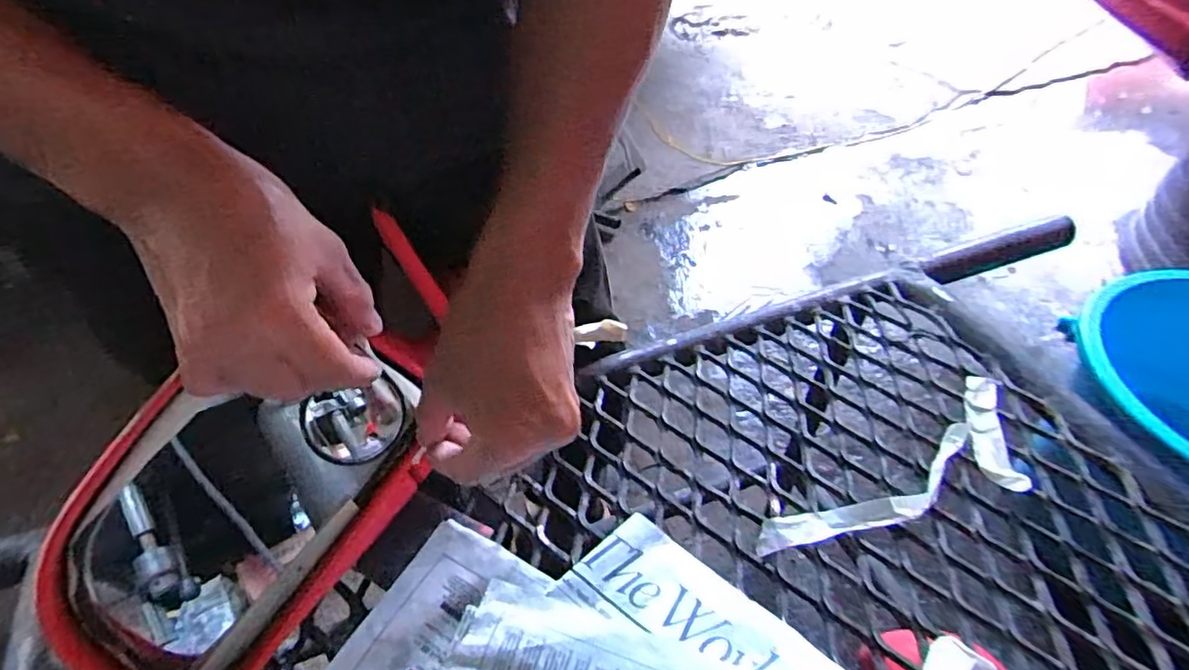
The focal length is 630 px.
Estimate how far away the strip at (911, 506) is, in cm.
38.4
